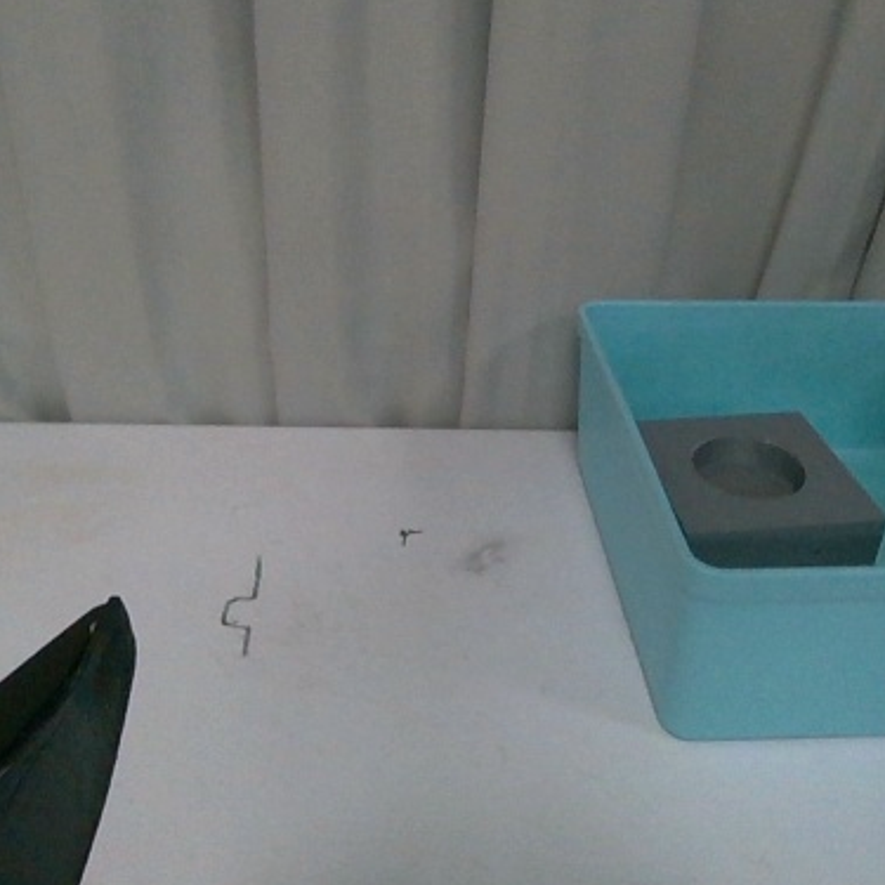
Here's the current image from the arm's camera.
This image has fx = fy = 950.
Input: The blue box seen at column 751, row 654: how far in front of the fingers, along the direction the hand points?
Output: Approx. 7.6in.
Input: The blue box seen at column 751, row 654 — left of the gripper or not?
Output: No.
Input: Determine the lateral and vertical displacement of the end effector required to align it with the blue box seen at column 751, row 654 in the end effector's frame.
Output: Right 4.9in and down 7.6in.
